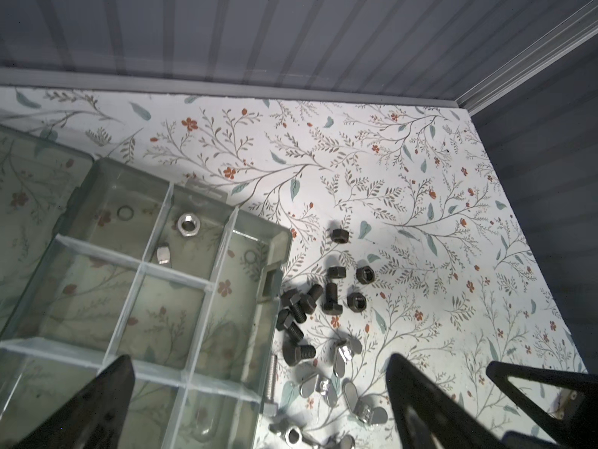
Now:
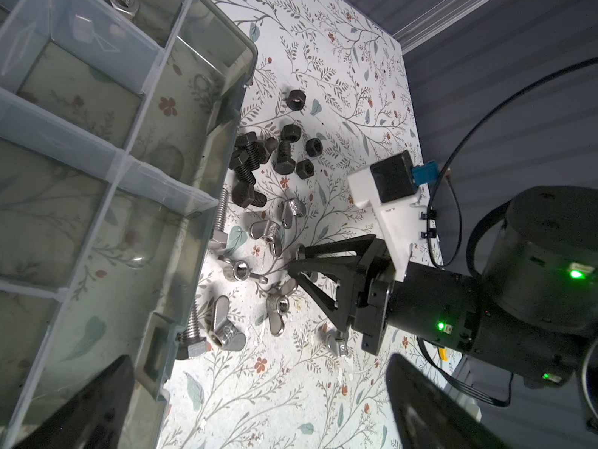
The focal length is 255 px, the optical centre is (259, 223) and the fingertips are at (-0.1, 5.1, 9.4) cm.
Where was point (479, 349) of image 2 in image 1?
out of view
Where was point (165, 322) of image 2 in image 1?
out of view
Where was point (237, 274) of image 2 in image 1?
[290, 440]
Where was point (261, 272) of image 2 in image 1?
[317, 426]
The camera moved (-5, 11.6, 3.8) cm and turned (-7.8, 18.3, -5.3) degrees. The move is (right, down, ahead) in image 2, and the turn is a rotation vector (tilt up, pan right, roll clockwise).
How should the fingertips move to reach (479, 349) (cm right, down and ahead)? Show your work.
Match in image 1: out of view, so can't triangulate
Depth by eye ≈ 18.9 cm
Right of the camera ≈ 16.3 cm
Down from the camera ≈ 8.7 cm
Offset = (right, down, depth) - fingertips = (16.3, 8.7, 18.9) - (-0.1, 5.1, 9.4) = (16.4, 3.6, 9.5) cm
If I closed now, would that point be between the fingertips? no
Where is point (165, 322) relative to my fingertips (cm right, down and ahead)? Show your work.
Match in image 1: out of view, so can't triangulate
Depth by eye ≈ 16.5 cm
Right of the camera ≈ -6.1 cm
Down from the camera ≈ 6.0 cm
Offset = (right, down, depth) - fingertips = (-6.1, 6.0, 16.5) - (-0.1, 5.1, 9.4) = (-6.0, 0.9, 7.1) cm
If I closed now, would that point be between the fingertips? no
